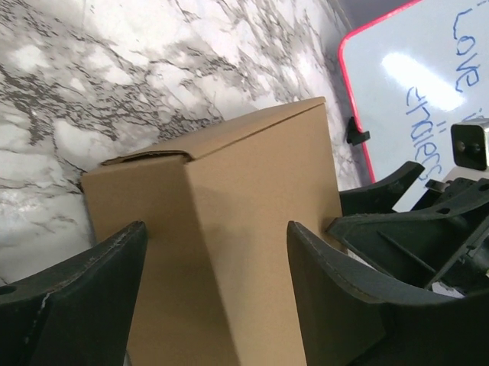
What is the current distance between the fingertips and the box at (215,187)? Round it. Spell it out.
two centimetres

